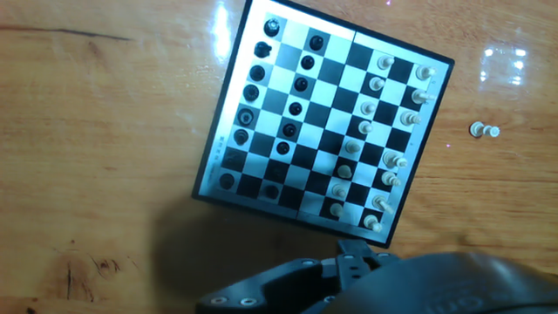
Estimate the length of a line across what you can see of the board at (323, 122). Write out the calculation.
Real size ≈ 21.9 cm
Edge pixels: (221, 93), (422, 151)
Size in the image = √((422 − 221)² + (151 − 93)²) = 209 px
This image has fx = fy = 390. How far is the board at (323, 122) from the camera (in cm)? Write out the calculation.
Depth = focal length × real size ÷ size in the image = 390 × 21.9 ÷ 209 = 40.9 cm
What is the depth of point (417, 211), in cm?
44.6
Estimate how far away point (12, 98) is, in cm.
37.7
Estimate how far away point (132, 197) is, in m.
0.406
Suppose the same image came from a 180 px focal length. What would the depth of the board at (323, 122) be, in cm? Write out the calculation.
Depth = focal length × real size ÷ size in the image = 180 × 21.9 ÷ 209 = 18.9 cm
